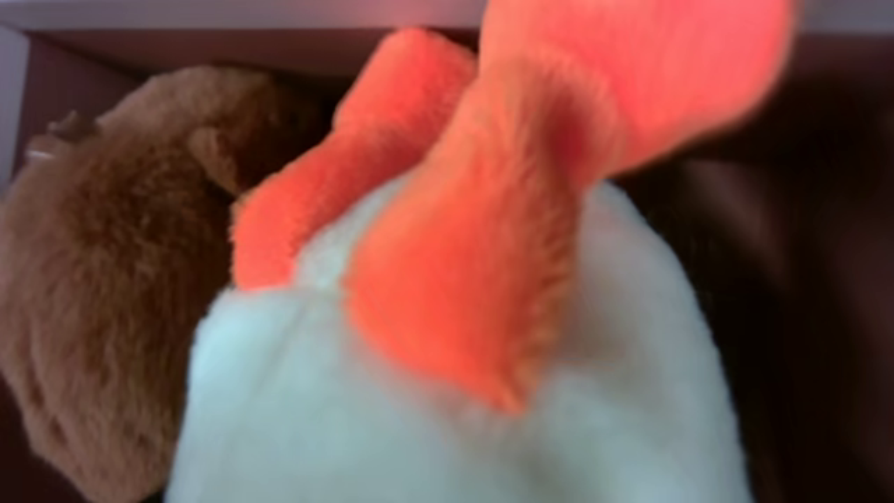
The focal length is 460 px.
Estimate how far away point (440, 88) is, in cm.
7.7
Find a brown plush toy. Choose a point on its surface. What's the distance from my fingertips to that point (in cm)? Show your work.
Where the fingertips would meet: pixel (441, 416), depth: about 9.5 cm
Brown plush toy: pixel (132, 182), depth: about 8.4 cm
Forward = object depth - fingertip depth = 8.4 - 9.5 = -1.1 cm
Right of the fingertips: about -5.8 cm
Down from the fingertips: about -4.7 cm
Total distance = sqrt(forward^2 + right^2 + down^2) = sqrt((-1.1)^2 + (-5.8)^2 + (-4.7)^2) = 7.5 cm
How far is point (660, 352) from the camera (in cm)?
6.0
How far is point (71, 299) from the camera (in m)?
0.077
